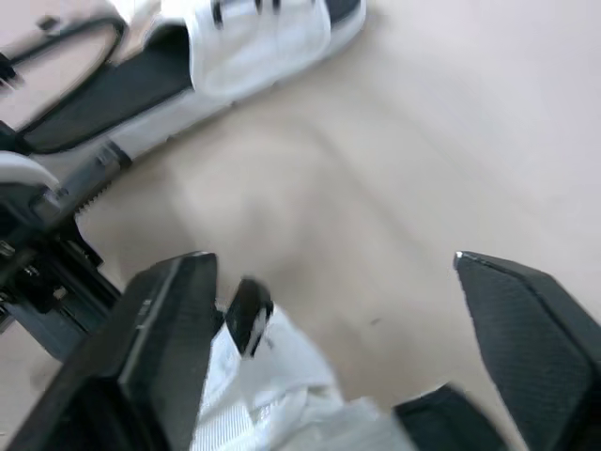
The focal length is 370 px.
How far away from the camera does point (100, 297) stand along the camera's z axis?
6.15 inches

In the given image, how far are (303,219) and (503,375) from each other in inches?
5.62

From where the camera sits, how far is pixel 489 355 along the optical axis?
8.7 centimetres

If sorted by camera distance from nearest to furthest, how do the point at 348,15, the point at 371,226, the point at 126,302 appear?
1. the point at 126,302
2. the point at 371,226
3. the point at 348,15

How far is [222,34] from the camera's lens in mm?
219

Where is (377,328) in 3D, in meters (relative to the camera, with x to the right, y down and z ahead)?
(0.034, 0.046, 0.170)

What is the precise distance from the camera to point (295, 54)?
24.1 centimetres

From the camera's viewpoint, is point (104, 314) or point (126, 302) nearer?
point (126, 302)

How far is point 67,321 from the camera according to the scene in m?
0.15

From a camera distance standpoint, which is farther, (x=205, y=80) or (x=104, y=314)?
(x=205, y=80)

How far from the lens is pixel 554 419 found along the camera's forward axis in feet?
0.21

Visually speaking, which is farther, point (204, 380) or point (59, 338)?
point (59, 338)

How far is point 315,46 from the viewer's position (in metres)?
0.25

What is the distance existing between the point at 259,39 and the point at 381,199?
0.408 feet

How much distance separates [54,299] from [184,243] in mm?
73

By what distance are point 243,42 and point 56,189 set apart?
0.454ft

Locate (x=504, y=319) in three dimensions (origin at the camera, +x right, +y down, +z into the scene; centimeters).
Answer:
(4.4, 2.0, 8.0)

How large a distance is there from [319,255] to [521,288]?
0.13 metres

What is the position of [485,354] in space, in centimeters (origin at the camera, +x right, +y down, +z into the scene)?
(4.5, 3.1, 9.0)

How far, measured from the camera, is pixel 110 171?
6.17 inches

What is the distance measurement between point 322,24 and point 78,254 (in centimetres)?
20.1

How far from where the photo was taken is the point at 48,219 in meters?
0.15

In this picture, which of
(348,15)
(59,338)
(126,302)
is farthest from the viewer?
(348,15)
